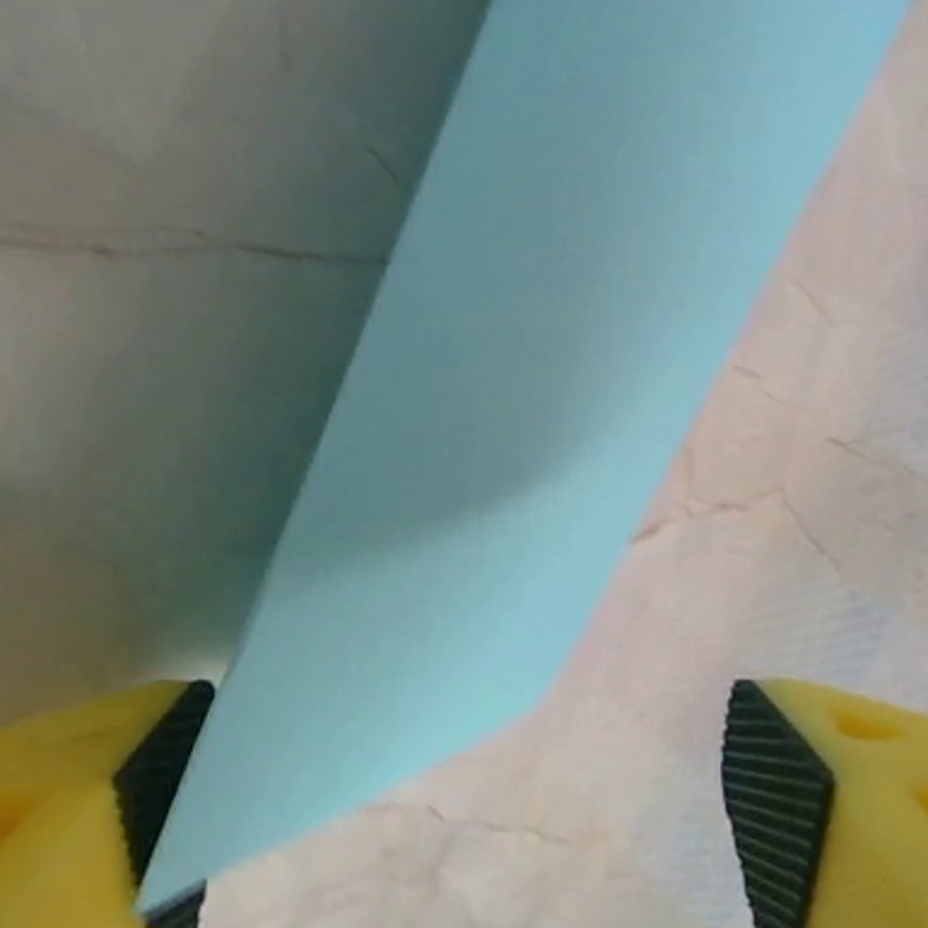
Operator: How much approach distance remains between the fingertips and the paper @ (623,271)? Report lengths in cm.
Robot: Approx. 4.2 cm.
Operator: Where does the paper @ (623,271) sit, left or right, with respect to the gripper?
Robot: I'd say right.
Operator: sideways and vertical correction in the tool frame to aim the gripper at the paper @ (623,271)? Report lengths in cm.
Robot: Shift 1.9 cm to the right and 3.2 cm up.
